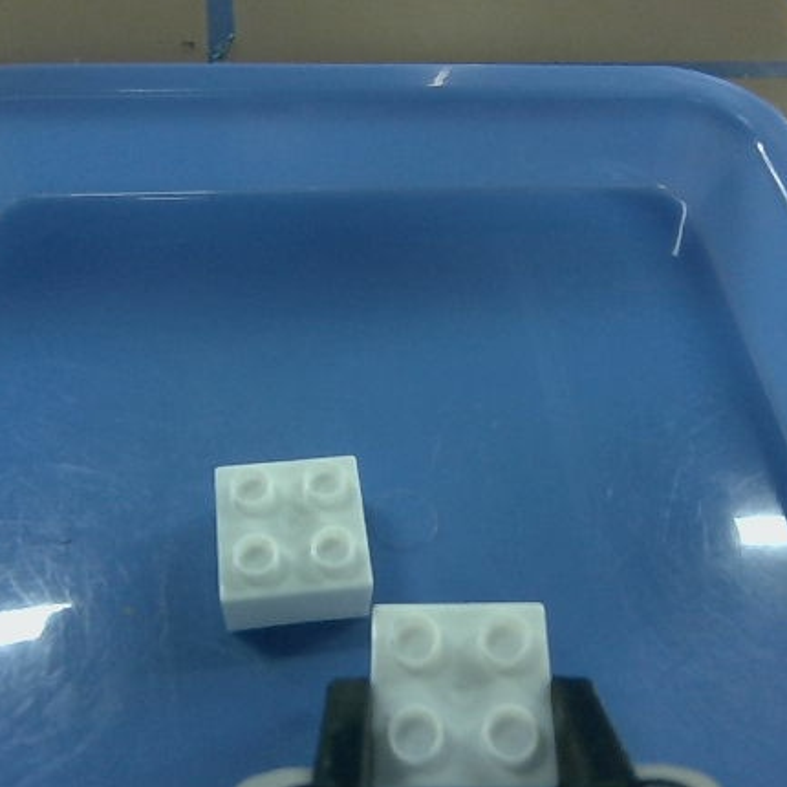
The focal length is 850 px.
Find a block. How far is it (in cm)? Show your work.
Position in the image: (293, 544)
Edges: (281, 461), (300, 621)
Apparent size = √((300 − 281)² + (621 − 461)²) = 161 px
Real size ≈ 3.5 cm
Distance = focal length × real size ÷ apparent size = 850 × 3.5 ÷ 161 = 18.5 cm
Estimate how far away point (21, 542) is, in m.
0.197
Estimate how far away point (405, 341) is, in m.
0.238
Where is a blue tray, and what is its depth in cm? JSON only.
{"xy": [579, 301], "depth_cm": 25.1}
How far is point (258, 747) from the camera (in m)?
0.176
